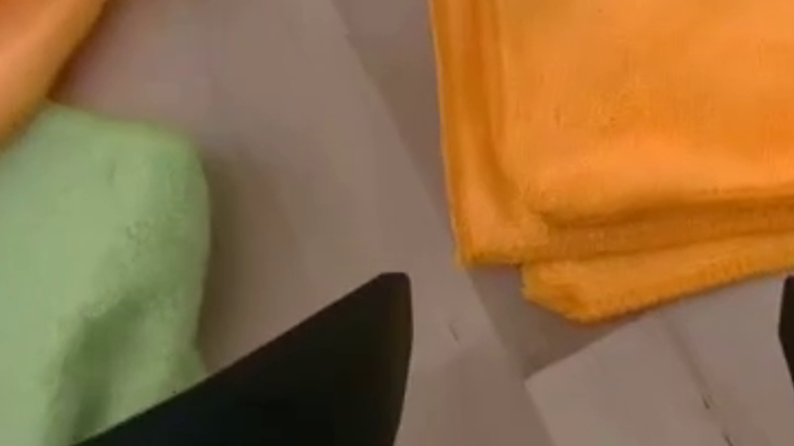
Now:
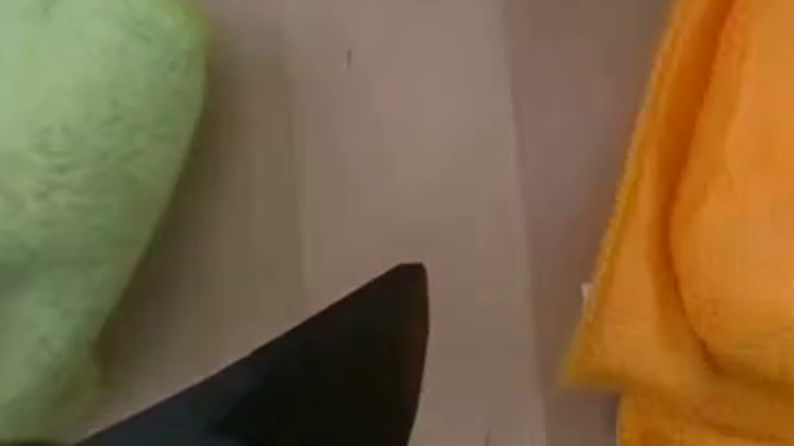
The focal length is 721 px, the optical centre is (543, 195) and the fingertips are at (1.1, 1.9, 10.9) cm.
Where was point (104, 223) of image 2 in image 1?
[173, 263]
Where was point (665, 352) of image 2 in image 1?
[510, 227]
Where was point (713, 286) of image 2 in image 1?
[535, 180]
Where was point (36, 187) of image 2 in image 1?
[131, 256]
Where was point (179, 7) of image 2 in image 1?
[176, 142]
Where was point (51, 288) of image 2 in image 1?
[158, 312]
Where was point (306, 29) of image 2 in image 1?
[255, 128]
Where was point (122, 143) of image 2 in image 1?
[169, 220]
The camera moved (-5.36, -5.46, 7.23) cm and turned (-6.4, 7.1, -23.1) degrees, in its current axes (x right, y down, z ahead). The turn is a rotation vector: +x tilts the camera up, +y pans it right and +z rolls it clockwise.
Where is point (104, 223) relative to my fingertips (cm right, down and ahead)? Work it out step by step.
In image 1: (173, 263)
Lens distortion: small
Corrected for the turn = (173, 263) rotated by (6.4, -7.1, 23.1) degrees = (71, 4)
Shift in y = 4 - 223 = -219 px
Pixels from centre = 4 - 195 = -191 px
Depth = (focal length · move down - pixels from centre · move ahead) / shift = (721 · (-5.46) - (-191) · 7.23) / (-219) = (-3936.66 - (-1380.93)) / (-219) = -2555.73 / (-219) = 11.7 cm
Right of the camera = (x - centre x) · depth / focal length = (104 - 543) · 11.7 / 721 = -7.1 cm
Down from the camera = (y - centre y) · depth / focal length = (223 - 195) · 11.7 / 721 = 0.5 cm
From the fingertips = (right, down, depth) - fingertips = (-7.1, 0.5, 11.7) - (1.1, 1.9, 10.9) = (-8.2, -1.4, 0.8) cm
Between the fingers? no
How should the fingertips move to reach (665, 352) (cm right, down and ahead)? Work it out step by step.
In image 1: (510, 227)
Lens distortion: small
Corrected for the turn = (510, 227) rotated by (6.4, -7.1, 23.1) degrees = (428, 115)
Shift in x = 428 - 665 = -237 px
Pixels from centre = 428 - 543 = -115 px
Depth = (focal length · move right - pixels from centre · move ahead) / shift = (721 · (-5.36) - (-115) · 7.23) / (-237) = (-3864.56 - (-831.45)) / (-237) = -3033.11 / (-237) = 12.8 cm
Right of the camera = (x - centre x) · depth / focal length = (665 - 543) · 12.8 / 721 = 2.2 cm
Down from the camera = (y - centre y) · depth / focal length = (352 - 195) · 12.8 / 721 = 2.8 cm
From the fingertips = (right, down, depth) - fingertips = (2.2, 2.8, 12.8) - (1.1, 1.9, 10.9) = (1.1, 0.9, 1.9) cm
Between the fingers? maybe
